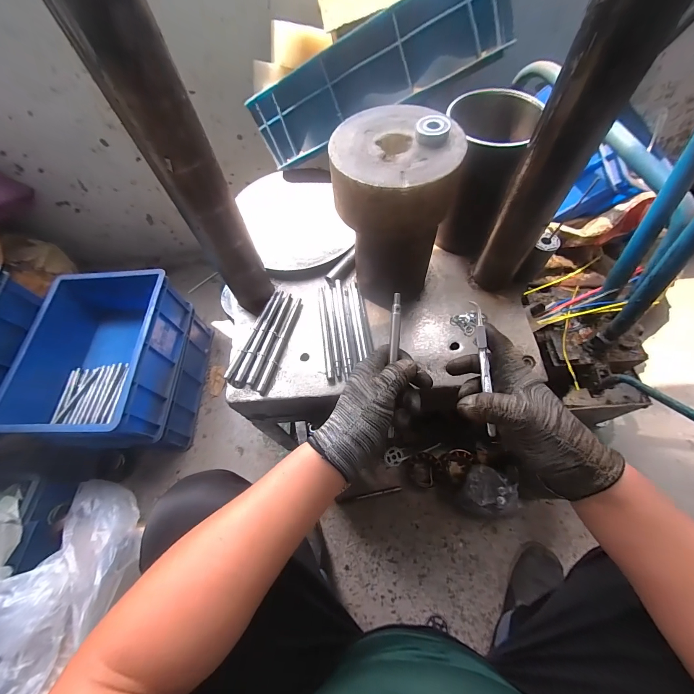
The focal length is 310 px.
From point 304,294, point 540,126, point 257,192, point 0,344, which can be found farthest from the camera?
point 0,344

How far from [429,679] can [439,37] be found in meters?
0.814

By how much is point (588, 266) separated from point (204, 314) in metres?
1.070

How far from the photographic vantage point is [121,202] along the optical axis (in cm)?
98.5

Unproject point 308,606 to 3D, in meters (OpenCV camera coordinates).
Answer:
(-0.046, 0.318, 0.378)

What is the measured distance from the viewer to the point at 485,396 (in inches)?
11.36

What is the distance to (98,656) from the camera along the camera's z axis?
0.774 ft

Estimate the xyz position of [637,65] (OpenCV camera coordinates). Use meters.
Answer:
(0.235, -0.228, 0.253)

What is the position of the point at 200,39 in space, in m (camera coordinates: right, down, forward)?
(-0.318, -0.666, 0.682)

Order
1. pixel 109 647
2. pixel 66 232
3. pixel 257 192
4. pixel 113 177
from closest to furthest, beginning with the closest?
pixel 109 647 < pixel 257 192 < pixel 113 177 < pixel 66 232

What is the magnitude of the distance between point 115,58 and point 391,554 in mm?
891

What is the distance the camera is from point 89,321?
84.2 centimetres

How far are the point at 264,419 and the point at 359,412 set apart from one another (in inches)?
10.36

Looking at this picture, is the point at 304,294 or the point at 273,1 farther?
the point at 273,1

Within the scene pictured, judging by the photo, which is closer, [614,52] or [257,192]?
[614,52]

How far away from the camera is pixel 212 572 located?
0.873ft

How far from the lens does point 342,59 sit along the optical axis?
1.656ft

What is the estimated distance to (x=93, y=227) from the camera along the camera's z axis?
1.046m

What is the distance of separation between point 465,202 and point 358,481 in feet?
2.160

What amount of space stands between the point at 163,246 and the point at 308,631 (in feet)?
3.841

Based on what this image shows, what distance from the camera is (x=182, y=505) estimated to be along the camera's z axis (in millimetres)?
372

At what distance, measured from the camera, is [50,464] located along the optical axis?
724mm
